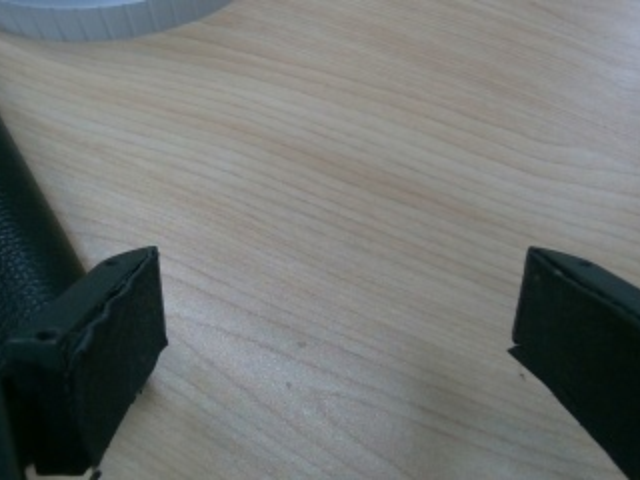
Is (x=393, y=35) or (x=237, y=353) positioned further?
(x=393, y=35)

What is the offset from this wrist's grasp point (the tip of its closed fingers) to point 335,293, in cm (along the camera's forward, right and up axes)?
(2.2, 0.1, -1.0)

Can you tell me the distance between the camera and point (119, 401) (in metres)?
0.073

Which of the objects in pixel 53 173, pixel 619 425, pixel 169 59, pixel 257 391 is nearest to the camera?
pixel 619 425

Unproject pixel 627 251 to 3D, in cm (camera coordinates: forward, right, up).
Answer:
(15.0, 10.3, -0.4)

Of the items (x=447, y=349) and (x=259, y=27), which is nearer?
(x=447, y=349)

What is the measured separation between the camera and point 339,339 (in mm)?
127

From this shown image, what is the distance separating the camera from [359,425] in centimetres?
11.5

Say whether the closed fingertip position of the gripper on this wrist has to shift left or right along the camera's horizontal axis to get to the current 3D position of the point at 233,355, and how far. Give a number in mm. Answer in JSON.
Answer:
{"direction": "left", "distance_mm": 29}

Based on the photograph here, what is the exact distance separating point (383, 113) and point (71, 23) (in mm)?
141

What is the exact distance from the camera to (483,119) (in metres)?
0.179

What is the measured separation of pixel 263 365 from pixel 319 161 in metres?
0.078

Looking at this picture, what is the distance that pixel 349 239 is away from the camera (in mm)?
145

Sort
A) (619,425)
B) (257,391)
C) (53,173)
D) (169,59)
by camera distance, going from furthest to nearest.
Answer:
(169,59)
(53,173)
(257,391)
(619,425)

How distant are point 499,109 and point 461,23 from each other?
0.199 ft

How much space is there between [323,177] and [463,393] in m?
0.084

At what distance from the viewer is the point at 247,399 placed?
117 millimetres

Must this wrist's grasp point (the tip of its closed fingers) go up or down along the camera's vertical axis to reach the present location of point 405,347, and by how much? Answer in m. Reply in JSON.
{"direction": "down", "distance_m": 0.025}

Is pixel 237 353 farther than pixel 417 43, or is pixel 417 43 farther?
pixel 417 43

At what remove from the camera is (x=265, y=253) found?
140 millimetres

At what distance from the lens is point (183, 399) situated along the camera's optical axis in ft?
0.378

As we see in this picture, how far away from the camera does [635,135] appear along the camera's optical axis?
180 millimetres

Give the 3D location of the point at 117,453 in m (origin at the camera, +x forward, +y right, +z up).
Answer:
(0.107, -0.051, -0.054)

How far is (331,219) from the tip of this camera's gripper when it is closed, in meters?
0.039

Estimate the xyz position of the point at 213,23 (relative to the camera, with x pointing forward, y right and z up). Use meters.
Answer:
(0.202, -0.051, 0.103)

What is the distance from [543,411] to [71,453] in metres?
0.114

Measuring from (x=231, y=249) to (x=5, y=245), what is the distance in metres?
0.063
